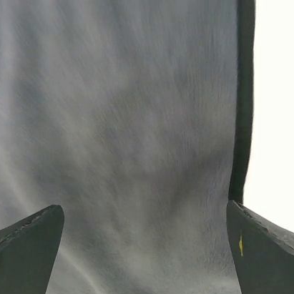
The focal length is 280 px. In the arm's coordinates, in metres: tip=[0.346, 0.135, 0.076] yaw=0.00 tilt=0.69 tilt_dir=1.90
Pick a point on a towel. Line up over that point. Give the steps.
Towel: at (110, 143)
Where the gripper would land: (163, 187)
Offset right in the image ≈ -0.036 m
Offset up in the image ≈ 0.029 m
Image right, in the arm's axes = (cos(yaw), sin(yaw)) = (cos(0.00), sin(0.00)) = (1.000, 0.000)
Image up, in the arm's axes = (-sin(yaw), cos(yaw)) = (0.000, 1.000)
Move = offset right · image right + offset up · image up = -0.036 · (1.000, 0.000) + 0.029 · (0.000, 1.000) = (-0.036, 0.029) m
Target = tip + move = (0.346, 0.135) + (-0.036, 0.029) = (0.310, 0.164) m
Length of the move = √((-0.036)² + 0.029²) = 0.046 m
Lined up already (within 0.02 m)? 0.046 ≥ 0.02, so no
